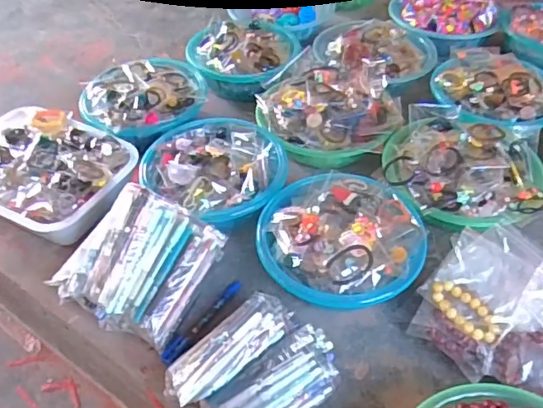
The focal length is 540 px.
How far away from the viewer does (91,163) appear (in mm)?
853

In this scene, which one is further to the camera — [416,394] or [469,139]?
[469,139]

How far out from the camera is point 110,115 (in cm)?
92.1

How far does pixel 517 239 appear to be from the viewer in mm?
731

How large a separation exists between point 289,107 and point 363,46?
0.271 metres

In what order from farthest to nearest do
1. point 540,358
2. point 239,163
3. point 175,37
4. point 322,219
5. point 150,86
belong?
point 175,37 → point 150,86 → point 239,163 → point 322,219 → point 540,358

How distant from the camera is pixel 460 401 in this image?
1.934ft

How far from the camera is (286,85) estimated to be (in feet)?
3.136

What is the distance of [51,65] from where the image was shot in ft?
3.819

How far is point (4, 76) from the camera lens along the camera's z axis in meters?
1.150

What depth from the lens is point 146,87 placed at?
0.945m

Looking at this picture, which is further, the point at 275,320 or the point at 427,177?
the point at 427,177

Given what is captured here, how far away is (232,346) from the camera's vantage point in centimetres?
63.5

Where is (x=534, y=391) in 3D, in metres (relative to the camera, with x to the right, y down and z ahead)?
(0.302, 0.215, 0.622)

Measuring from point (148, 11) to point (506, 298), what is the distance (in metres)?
1.112

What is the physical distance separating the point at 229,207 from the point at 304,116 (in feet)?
0.693

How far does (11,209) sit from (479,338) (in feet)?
2.217

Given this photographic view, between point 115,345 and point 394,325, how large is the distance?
0.370m

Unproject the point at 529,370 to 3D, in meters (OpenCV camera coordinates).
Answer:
(0.297, 0.192, 0.625)

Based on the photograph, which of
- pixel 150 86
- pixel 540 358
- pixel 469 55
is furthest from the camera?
pixel 469 55

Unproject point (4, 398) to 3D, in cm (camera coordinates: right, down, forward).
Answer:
(-42.0, 30.6, 85.4)

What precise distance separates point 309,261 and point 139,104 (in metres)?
0.415

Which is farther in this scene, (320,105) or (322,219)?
(320,105)
